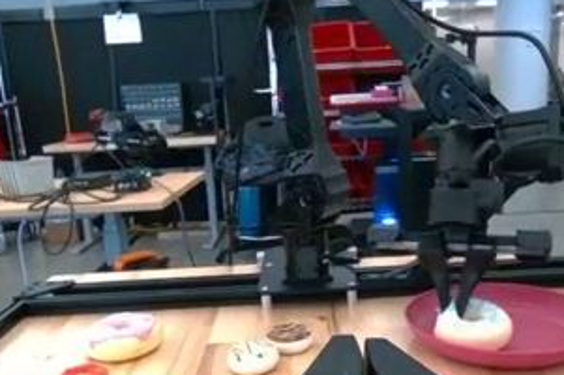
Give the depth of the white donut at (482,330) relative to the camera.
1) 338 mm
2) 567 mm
2)
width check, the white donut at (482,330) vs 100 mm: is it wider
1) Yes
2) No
2)
